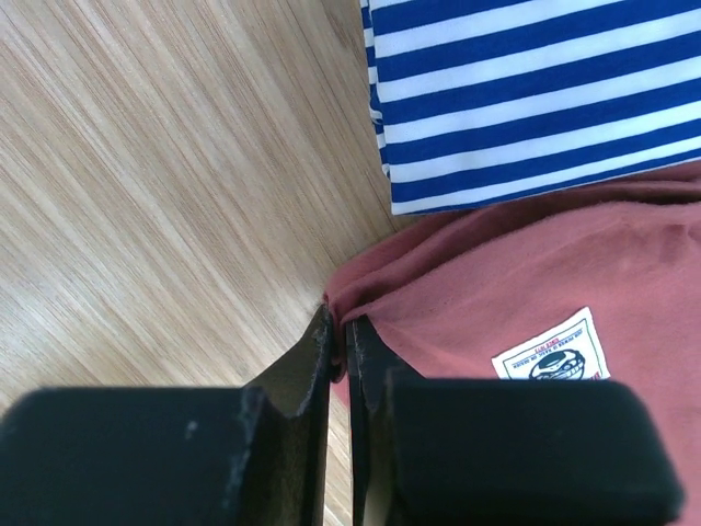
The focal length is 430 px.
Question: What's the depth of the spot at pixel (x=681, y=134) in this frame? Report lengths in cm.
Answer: 10.9 cm

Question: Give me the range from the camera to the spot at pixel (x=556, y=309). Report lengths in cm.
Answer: 14.9 cm

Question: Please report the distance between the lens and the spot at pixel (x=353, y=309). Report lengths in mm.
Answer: 144 mm

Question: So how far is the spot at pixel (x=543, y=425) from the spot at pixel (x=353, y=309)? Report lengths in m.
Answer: 0.113 m

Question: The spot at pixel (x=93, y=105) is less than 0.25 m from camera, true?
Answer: yes

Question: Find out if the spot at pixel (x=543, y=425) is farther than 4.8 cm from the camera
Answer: no

